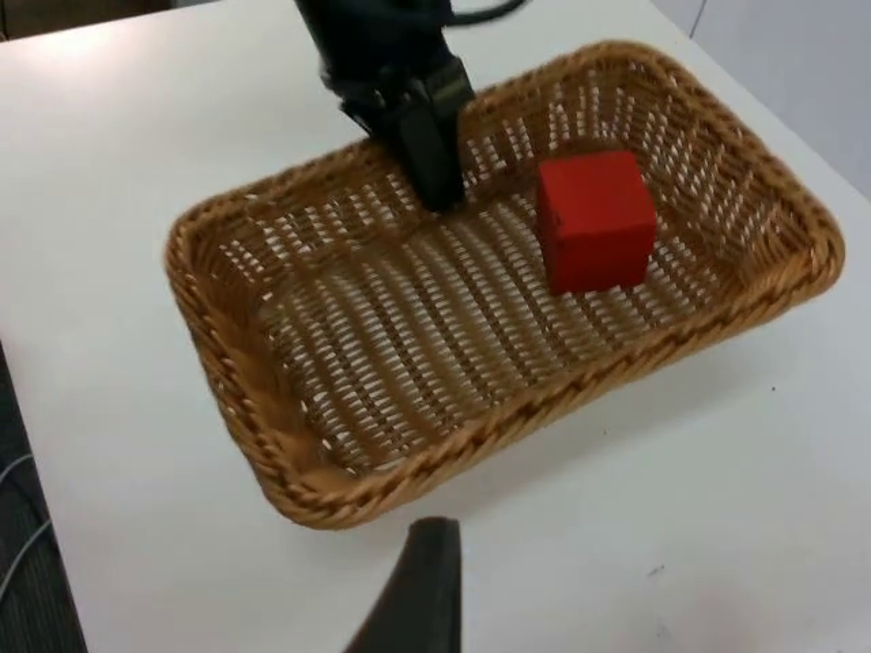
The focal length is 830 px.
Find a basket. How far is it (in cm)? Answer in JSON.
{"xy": [385, 340], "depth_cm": 53.2}
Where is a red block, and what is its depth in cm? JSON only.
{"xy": [596, 211], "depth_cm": 49.1}
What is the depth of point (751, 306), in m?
0.429
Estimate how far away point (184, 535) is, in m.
0.489
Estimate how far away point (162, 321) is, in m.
0.579
